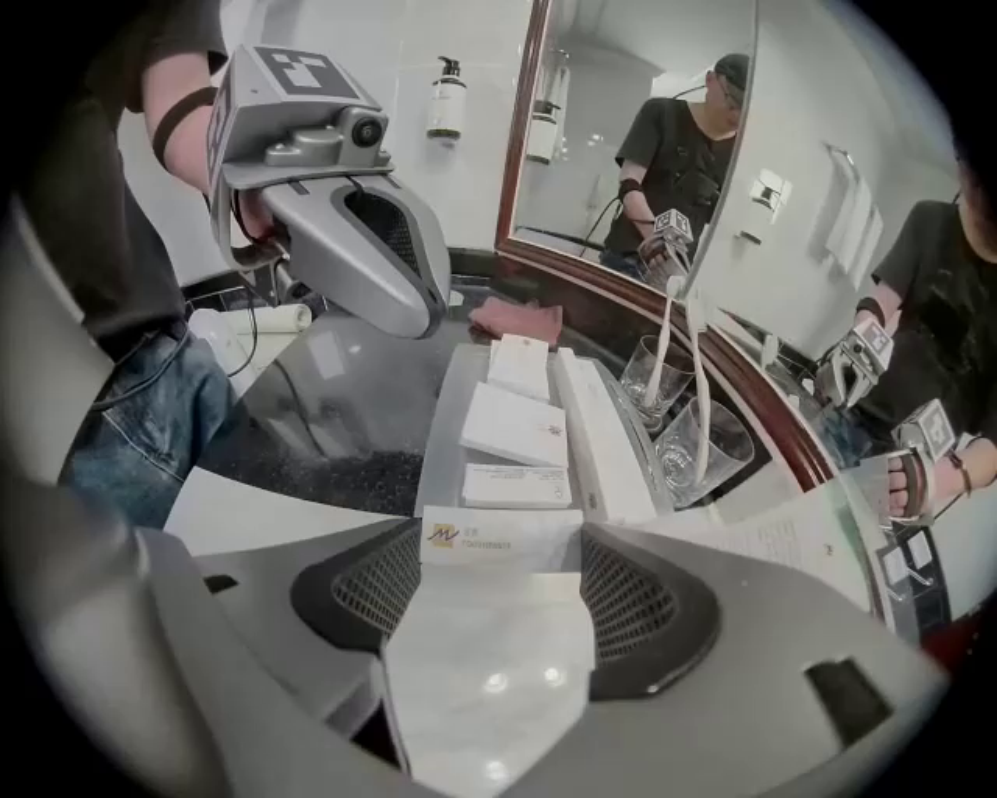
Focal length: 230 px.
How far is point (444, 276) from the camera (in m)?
0.11
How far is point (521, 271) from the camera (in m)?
0.46
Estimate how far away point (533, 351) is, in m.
0.24
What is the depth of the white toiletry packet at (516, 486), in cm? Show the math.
True span ≈ 7.4 cm
Edge pixels: (463, 485), (569, 488)
Span in the image = sqrt((569 - 463)^2 + (488 - 485)^2) = 106 px
Depth = focal length * true span / span in the image = 230 * 7.4 / 106 = 16.1 cm
